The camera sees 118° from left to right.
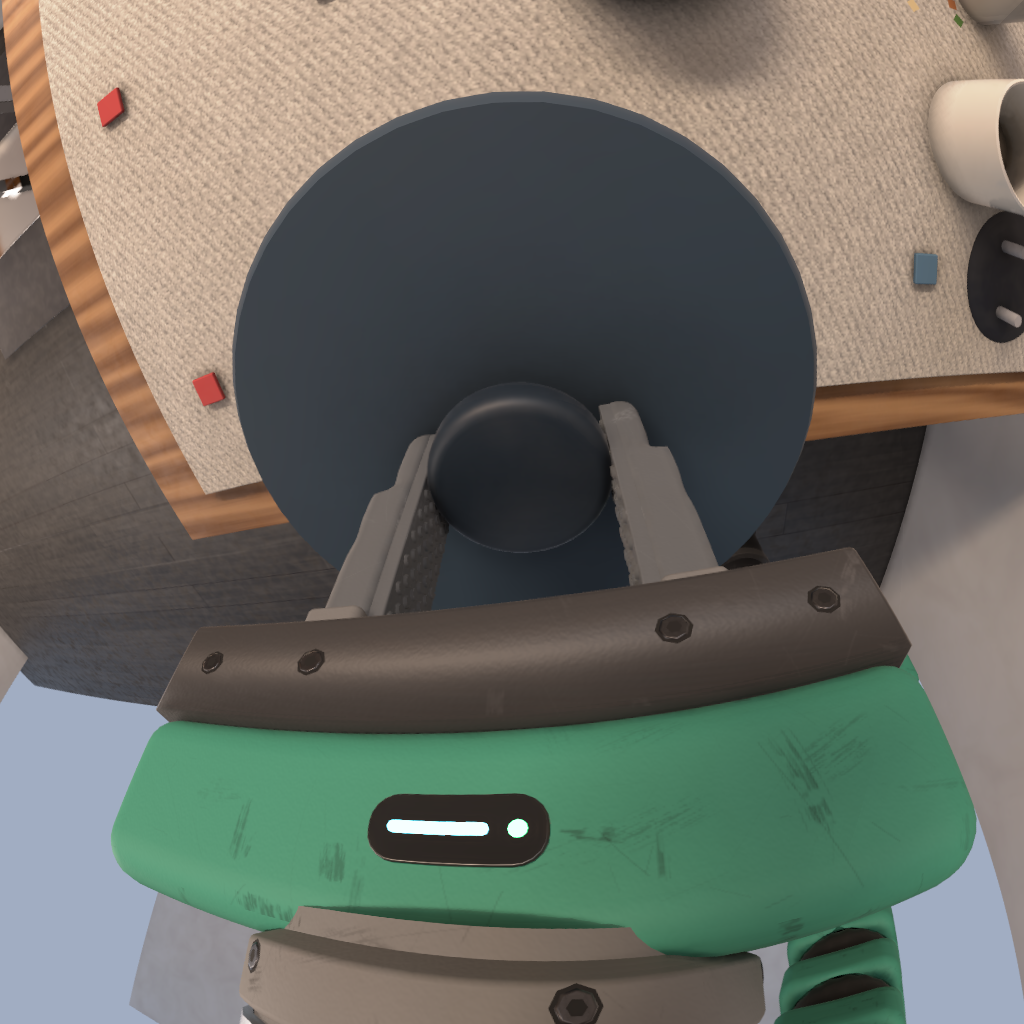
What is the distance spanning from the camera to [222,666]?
0.07 metres

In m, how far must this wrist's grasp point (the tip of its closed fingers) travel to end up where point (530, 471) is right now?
0.03

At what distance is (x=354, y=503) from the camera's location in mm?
167

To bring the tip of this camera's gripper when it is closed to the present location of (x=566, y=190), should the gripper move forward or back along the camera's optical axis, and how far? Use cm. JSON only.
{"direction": "back", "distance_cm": 4.5}

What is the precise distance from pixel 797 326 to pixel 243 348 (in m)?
0.17

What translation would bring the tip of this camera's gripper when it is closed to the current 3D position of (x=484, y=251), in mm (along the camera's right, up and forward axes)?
(-11, 47, -35)

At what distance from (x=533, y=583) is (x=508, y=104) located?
157mm

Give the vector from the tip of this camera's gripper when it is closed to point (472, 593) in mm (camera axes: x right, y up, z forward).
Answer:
(-19, -52, 40)

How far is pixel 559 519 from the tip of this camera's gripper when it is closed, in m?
0.03

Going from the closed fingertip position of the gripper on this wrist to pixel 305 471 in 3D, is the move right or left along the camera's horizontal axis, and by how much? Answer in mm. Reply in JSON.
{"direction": "left", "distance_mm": 74}

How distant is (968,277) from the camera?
1.199ft

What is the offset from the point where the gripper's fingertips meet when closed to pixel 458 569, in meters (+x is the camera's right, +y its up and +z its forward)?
(-0.024, -0.041, 0.033)

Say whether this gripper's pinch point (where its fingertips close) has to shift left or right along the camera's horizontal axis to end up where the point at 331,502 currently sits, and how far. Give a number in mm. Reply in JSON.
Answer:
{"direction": "left", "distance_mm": 67}

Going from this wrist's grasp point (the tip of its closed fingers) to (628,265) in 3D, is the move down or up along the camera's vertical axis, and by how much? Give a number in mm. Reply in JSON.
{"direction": "up", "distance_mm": 44}

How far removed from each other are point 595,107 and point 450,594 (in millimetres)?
171

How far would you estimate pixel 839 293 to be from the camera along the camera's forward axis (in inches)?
16.23

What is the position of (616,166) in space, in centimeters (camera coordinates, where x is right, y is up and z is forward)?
(2.6, 8.6, 10.1)

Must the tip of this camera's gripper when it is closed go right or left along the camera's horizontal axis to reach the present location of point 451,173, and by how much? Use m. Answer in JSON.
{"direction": "left", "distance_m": 0.019}

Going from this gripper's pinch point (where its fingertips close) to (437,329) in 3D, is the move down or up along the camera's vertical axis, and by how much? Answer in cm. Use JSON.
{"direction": "up", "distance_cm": 3.0}

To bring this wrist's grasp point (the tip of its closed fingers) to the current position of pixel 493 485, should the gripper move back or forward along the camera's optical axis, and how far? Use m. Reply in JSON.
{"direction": "back", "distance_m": 0.027}
